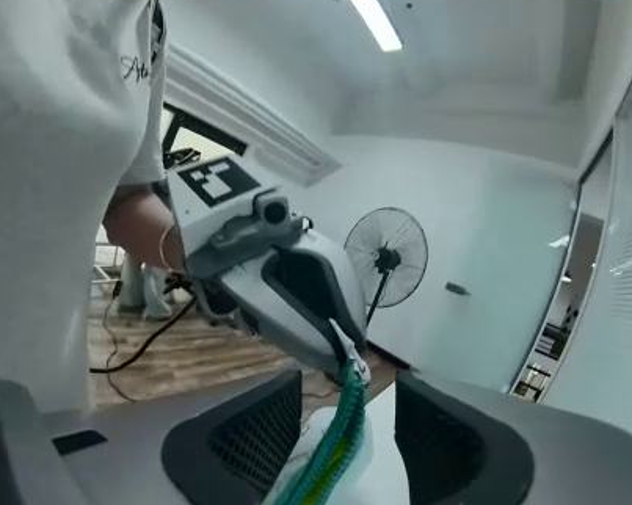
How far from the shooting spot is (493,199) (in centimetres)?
186.7

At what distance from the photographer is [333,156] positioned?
311.6 centimetres

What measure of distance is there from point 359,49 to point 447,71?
113.0cm

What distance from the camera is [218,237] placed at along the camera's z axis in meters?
0.173

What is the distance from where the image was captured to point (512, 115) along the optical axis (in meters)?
1.832

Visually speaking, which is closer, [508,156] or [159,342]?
[159,342]

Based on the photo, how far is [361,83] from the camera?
3093 millimetres

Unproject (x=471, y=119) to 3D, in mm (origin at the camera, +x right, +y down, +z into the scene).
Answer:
(1703, -1522, 2125)

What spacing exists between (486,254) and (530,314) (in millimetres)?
671

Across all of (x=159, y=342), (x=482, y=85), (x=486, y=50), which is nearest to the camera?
(x=159, y=342)

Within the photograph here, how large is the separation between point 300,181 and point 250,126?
43.67 inches

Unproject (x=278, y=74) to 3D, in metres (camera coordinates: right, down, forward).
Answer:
(-0.522, -2.196, 2.566)

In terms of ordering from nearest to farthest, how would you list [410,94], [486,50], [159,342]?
[159,342] → [486,50] → [410,94]

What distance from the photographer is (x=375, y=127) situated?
116.43 inches

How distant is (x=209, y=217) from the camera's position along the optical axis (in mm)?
165

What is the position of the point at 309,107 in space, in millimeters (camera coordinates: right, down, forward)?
(-130, -2012, 3023)

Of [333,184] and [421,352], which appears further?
[333,184]

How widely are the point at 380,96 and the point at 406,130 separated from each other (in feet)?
2.917

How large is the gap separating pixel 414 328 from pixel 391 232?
1.082 m

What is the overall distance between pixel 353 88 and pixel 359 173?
1.579m

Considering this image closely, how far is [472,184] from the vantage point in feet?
6.617

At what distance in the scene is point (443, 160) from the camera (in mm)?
2267
